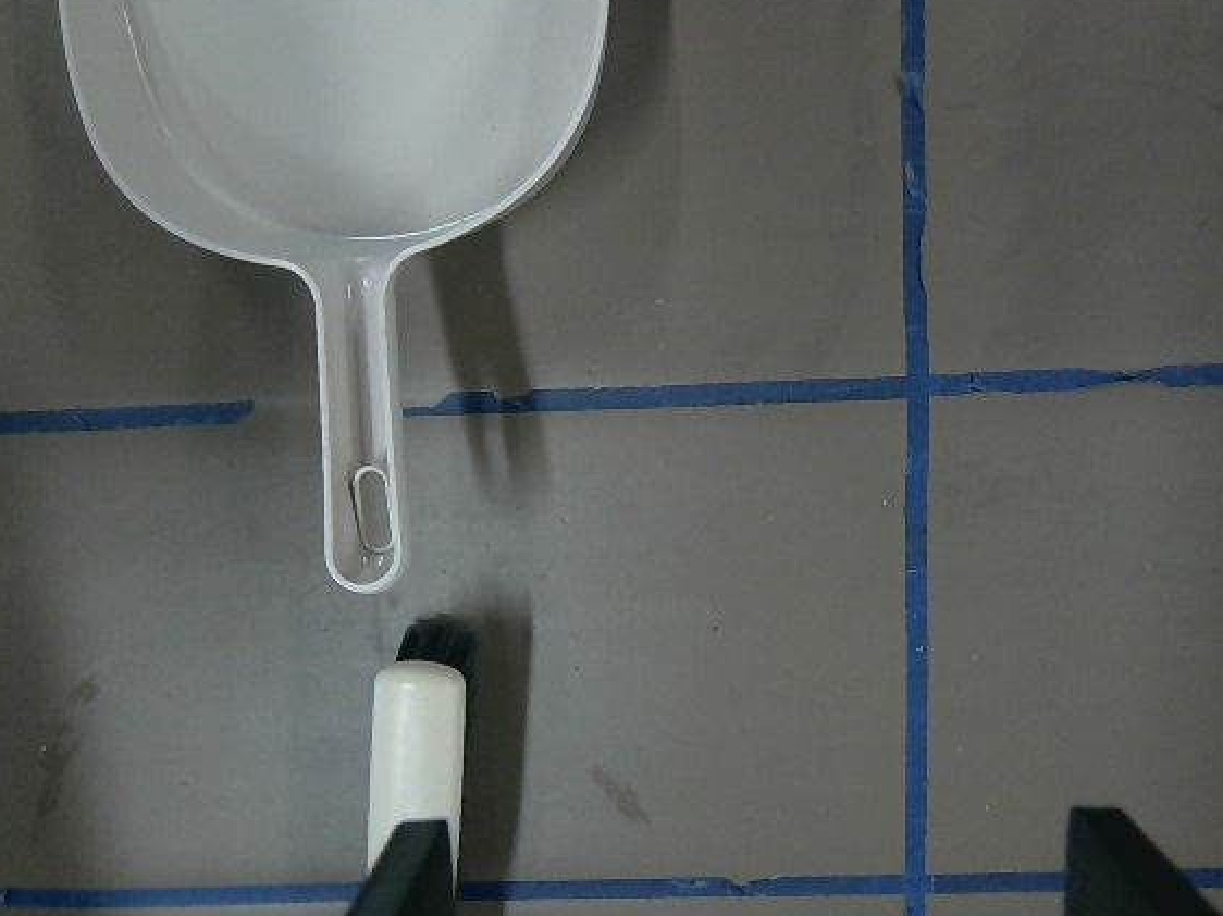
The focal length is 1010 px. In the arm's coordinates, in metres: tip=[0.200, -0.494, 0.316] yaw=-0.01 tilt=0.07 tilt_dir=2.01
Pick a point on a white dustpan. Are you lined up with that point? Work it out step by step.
White dustpan: at (320, 114)
Going straight down, the gripper lands at: (727, 565)
Offset right in the image ≈ -0.179 m
Offset up in the image ≈ 0.211 m
Image right, in the arm's axes = (cos(yaw), sin(yaw)) = (cos(-0.01), sin(-0.01)) = (1.000, -0.010)
Image up, in the arm's axes = (-sin(yaw), cos(yaw)) = (0.010, 1.000)
Move = offset right * image right + offset up * image up = -0.179 * (1.000, -0.010) + 0.211 * (0.010, 1.000) = (-0.177, 0.213) m
Goal = tip + move = (0.200, -0.494) + (-0.177, 0.213) = (0.023, -0.281) m
Length of the move = sqrt((-0.177)^2 + 0.213^2) = 0.277 m
Lined up (within 0.02 m)? 0.277 >= 0.02, so no
